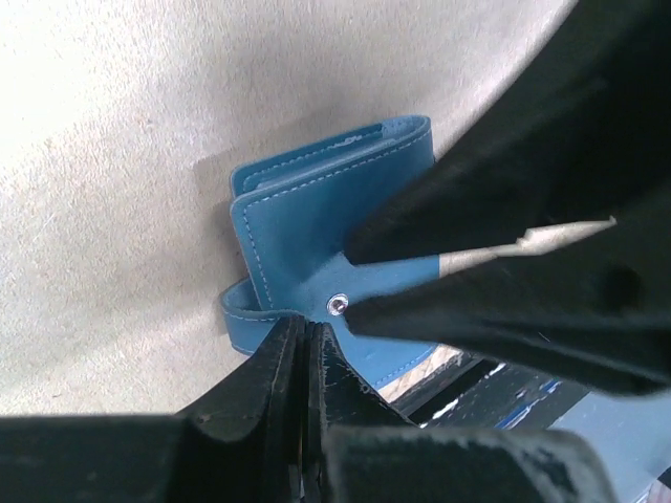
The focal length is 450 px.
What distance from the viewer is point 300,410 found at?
92mm

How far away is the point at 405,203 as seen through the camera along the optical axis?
0.400ft

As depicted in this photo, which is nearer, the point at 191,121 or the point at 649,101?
the point at 649,101

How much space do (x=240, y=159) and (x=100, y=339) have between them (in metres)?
0.07

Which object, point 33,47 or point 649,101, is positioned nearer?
point 649,101

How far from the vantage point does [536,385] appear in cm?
32.1

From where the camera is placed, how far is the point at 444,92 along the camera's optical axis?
0.574 ft

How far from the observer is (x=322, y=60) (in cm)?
14.5

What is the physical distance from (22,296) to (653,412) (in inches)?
23.31

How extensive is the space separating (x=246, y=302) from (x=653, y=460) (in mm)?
680

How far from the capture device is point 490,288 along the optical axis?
9.2cm

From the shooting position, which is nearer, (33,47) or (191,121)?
(33,47)

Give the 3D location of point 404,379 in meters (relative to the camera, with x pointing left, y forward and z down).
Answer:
(-0.037, 0.244, 0.069)

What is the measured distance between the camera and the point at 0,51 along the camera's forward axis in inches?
4.09

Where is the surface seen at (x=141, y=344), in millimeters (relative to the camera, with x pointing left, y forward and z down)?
(68, 155, 32)

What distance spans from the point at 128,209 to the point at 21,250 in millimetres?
30

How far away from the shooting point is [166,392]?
169mm
